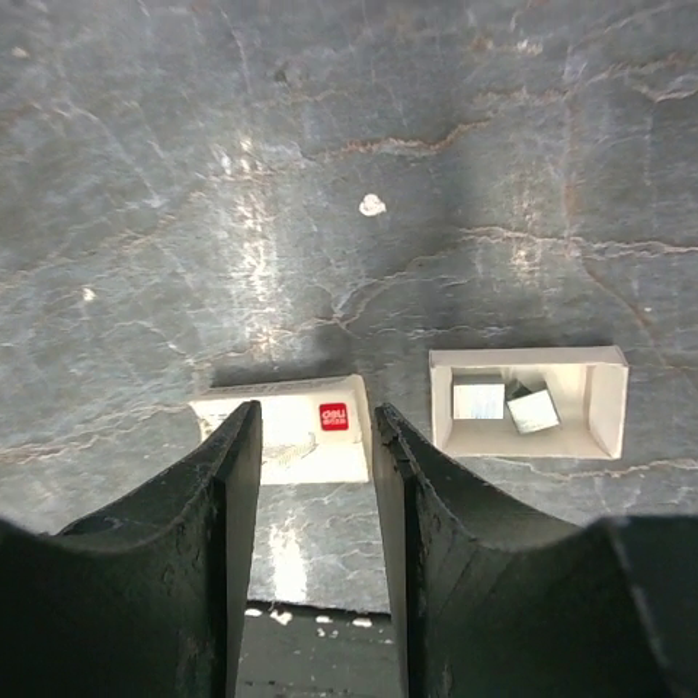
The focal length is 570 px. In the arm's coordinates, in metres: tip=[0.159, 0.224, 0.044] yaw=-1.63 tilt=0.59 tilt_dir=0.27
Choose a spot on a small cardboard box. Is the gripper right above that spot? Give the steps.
Small cardboard box: pixel (585, 378)
Where the gripper would land: (330, 387)
Offset right in the image ≈ 0.073 m
Offset up in the image ≈ 0.004 m
Image right, in the arm's axes = (cos(yaw), sin(yaw)) = (cos(-1.63), sin(-1.63)) = (-0.059, -0.998)
Image up, in the arm's axes = (-sin(yaw), cos(yaw)) = (0.998, -0.059)
Move = offset right * image right + offset up * image up = 0.073 * (-0.059, -0.998) + 0.004 * (0.998, -0.059) = (0.000, -0.073) m
Goal = tip + move = (0.159, 0.224) + (0.000, -0.073) = (0.159, 0.151) m
Length of the move = sqrt(0.000^2 + (-0.073)^2) = 0.073 m
Lined up (within 0.02 m)? 0.073 >= 0.02, so no
